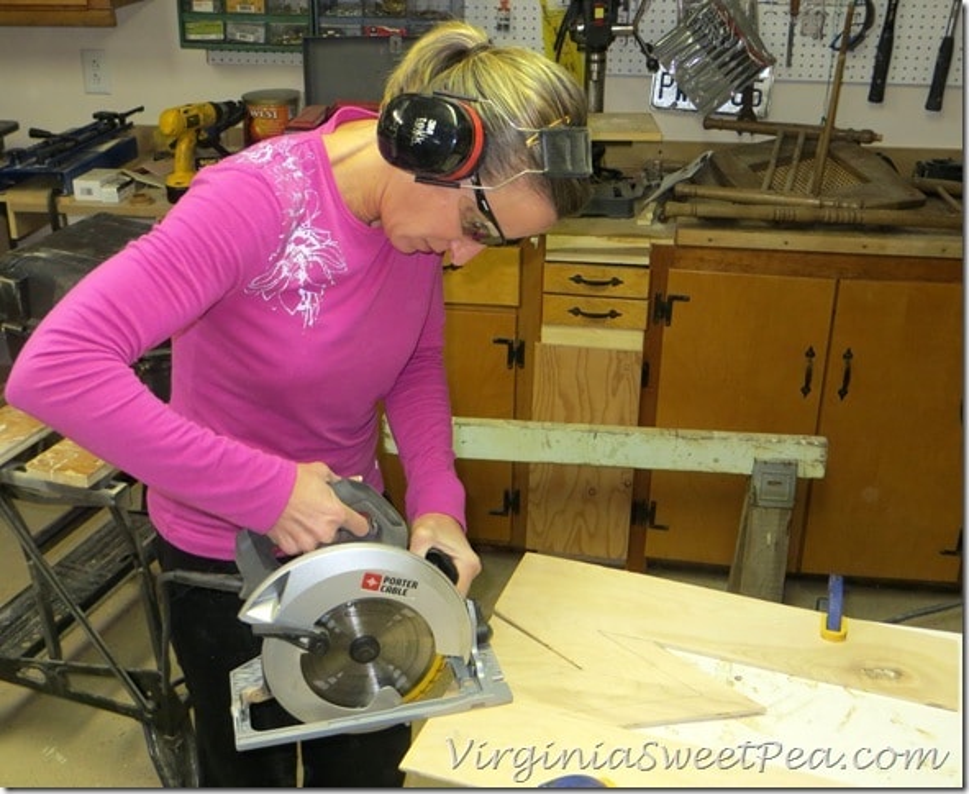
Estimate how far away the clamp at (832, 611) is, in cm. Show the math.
Edge pixels: (834, 574), (834, 641)
Actual size ≈ 7.7 cm
Apparent size = 641 - 574 = 67 px
Focal length ≈ 1110 px
Depth = focal length * actual size / apparent size = 1110 * 7.7 / 67 = 127.6 cm
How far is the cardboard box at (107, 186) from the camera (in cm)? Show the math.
Edge pixels: (72, 186), (135, 186)
Actual size ≈ 14.9 cm
Apparent size = 135 - 72 = 63 px
Depth = focal length * actual size / apparent size = 1110 * 14.9 / 63 = 262.5 cm
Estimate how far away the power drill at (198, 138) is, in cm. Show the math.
Edge pixels: (176, 106), (175, 202)
Actual size ≈ 23.4 cm
Apparent size = sqrt((176 - 175)^2 + (202 - 106)^2) = 96 px
Depth = focal length * actual size / apparent size = 1110 * 23.4 / 96 = 270.6 cm
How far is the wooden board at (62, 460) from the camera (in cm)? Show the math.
Edge pixels: (35, 456), (111, 472)
Actual size ≈ 12.2 cm
Apparent size = sqrt((111 - 35)^2 + (472 - 456)^2) = 78 px
Depth = focal length * actual size / apparent size = 1110 * 12.2 / 78 = 173.6 cm
